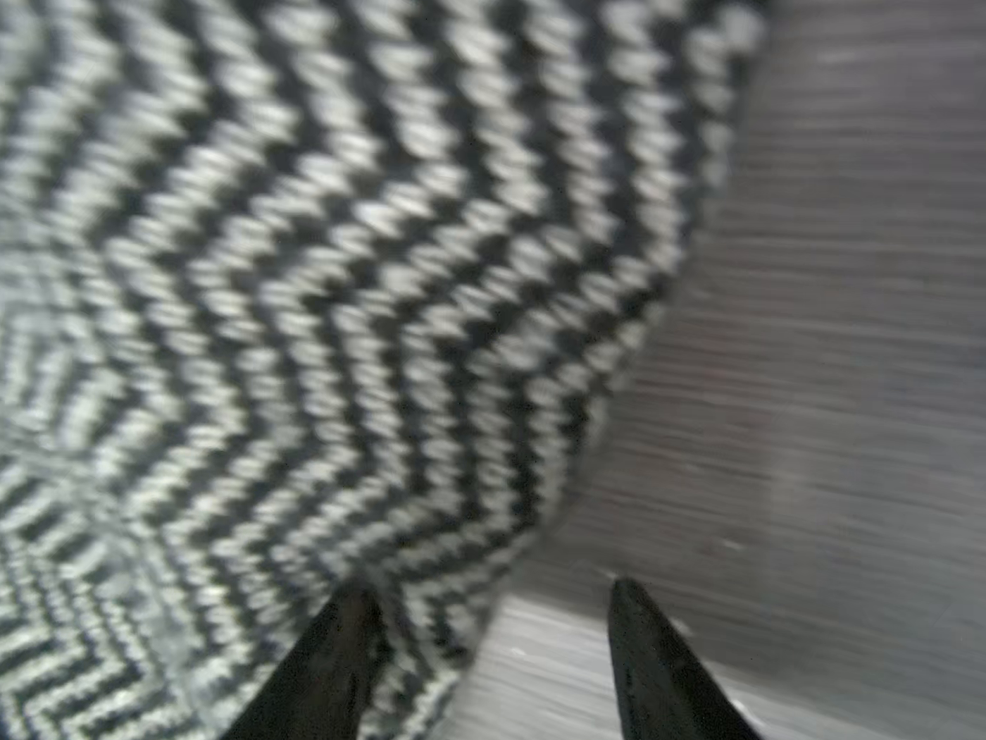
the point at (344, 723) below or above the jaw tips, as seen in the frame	below
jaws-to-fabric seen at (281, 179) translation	left 2.9 cm, up 7.7 cm and back 0.1 cm
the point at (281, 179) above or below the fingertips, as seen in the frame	above
